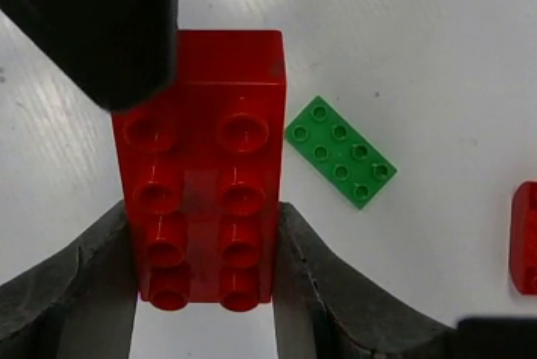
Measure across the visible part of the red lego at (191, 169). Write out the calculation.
Actual span ≈ 3.1 cm
Opposite edges: (120, 168), (279, 171)
Apparent span = √((279 - 120)² + (171 - 168)²) = 159 px
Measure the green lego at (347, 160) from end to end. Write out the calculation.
Actual span ≈ 6.2 cm
Opposite edges: (300, 115), (379, 190)
Apparent span = √((379 - 300)² + (190 - 115)²) = 109 px
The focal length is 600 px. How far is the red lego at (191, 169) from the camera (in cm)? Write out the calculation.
Depth = focal length · actual span / apparent span = 600 · 3.1 / 159 = 11.7 cm
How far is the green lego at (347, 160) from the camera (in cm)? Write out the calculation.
Depth = focal length · actual span / apparent span = 600 · 6.2 / 109 = 34.1 cm
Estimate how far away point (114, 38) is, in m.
0.079
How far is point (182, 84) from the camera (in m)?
0.102
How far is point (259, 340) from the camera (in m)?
0.348
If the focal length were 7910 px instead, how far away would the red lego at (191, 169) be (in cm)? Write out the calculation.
Depth = focal length · actual span / apparent span = 7910 · 3.1 / 159 = 154.2 cm
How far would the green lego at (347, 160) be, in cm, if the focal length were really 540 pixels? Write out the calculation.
Depth = focal length · actual span / apparent span = 540 · 6.2 / 109 = 30.7 cm
